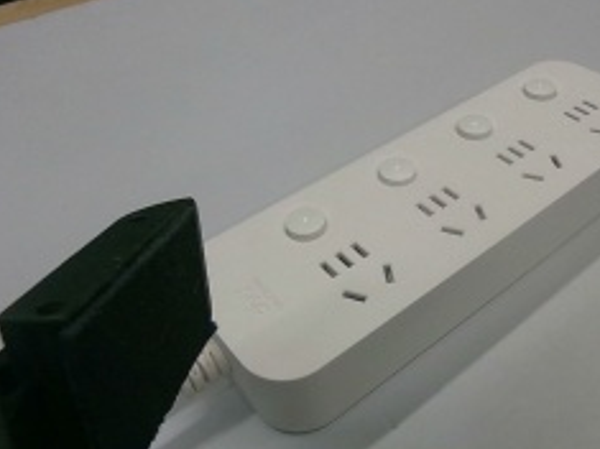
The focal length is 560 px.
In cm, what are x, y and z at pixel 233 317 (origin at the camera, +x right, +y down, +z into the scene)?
(-1.9, 2.8, 17.3)

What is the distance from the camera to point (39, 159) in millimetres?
311

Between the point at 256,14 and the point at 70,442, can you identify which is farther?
the point at 256,14

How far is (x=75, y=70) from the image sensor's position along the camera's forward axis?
1.256 ft

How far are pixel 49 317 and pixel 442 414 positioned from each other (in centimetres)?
13.1

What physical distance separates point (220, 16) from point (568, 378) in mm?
349

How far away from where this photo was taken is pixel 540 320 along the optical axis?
7.30 inches

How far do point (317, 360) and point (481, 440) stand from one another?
2.21 inches

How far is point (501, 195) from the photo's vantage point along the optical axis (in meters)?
0.193

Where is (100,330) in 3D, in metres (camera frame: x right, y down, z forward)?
(-0.025, 0.014, 0.075)

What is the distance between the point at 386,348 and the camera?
0.170 metres

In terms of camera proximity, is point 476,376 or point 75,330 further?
point 476,376

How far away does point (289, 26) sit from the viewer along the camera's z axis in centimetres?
39.2

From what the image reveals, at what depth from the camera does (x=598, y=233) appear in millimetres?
210

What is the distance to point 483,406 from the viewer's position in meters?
0.166

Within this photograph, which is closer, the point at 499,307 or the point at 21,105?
the point at 499,307

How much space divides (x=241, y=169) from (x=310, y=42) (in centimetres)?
13.5

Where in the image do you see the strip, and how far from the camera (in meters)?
[430,235], 0.184 meters
